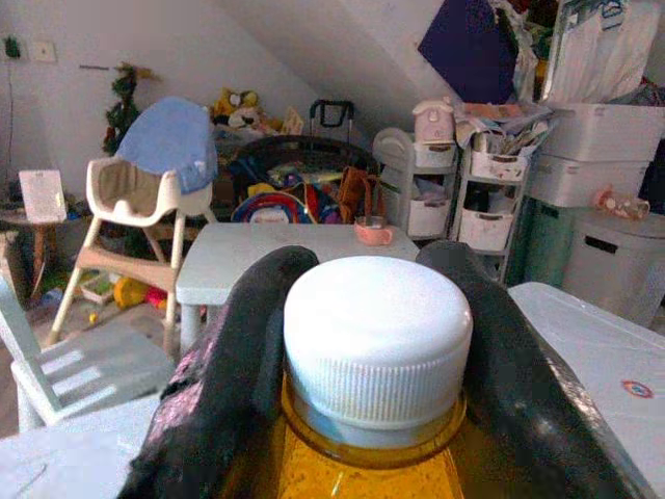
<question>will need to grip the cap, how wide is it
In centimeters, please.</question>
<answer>2.7 cm</answer>
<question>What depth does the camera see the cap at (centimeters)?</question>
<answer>5.8 cm</answer>
